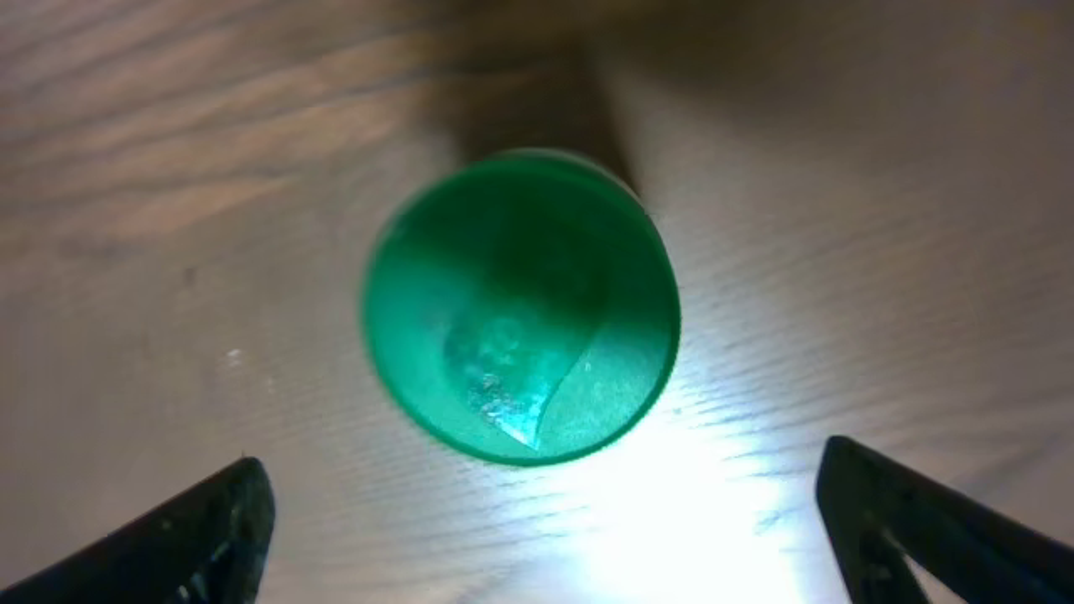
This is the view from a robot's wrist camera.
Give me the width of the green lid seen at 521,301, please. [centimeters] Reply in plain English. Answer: In reality, the green lid seen at 521,301 is 6.2 cm wide.
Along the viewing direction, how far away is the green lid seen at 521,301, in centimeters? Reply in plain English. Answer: The estimated depth of the green lid seen at 521,301 from the camera is 10.4 cm.
